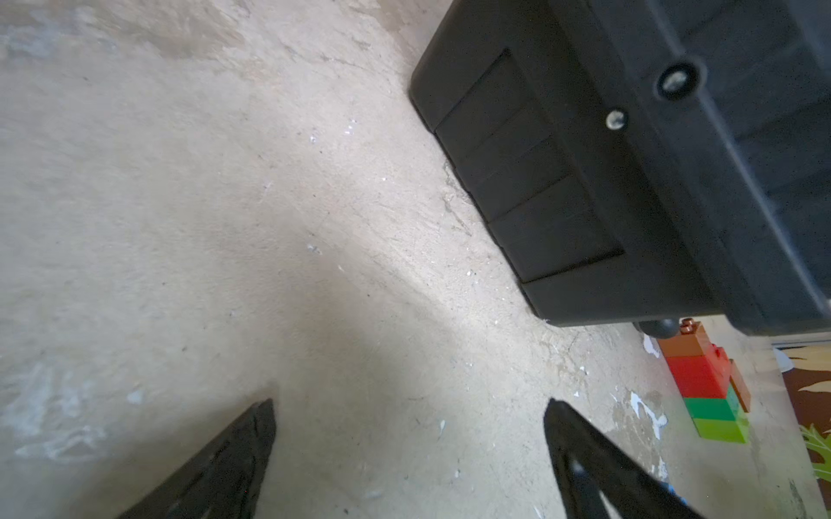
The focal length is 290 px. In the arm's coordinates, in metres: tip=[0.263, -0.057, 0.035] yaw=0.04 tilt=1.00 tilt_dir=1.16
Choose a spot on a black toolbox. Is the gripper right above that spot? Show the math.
Black toolbox: at (630, 126)
Spot straight below the gripper: (371, 412)
Error right in the picture: about 0.056 m
Error up in the picture: about 0.094 m
Picture right, in the arm's axes = (cos(yaw), sin(yaw)) = (cos(0.04), sin(0.04)) = (0.999, 0.040)
Picture up, in the arm's axes = (-sin(yaw), cos(yaw)) = (-0.040, 0.999)
Move = error right * picture right + error up * picture up = 0.056 * (0.999, 0.040) + 0.094 * (-0.040, 0.999) = (0.052, 0.096) m
Goal = tip + move = (0.263, -0.057) + (0.052, 0.096) = (0.315, 0.039) m
Length of the move = sqrt(0.052^2 + 0.096^2) = 0.109 m
Lined up (within 0.02 m)? 0.109 >= 0.02, so no
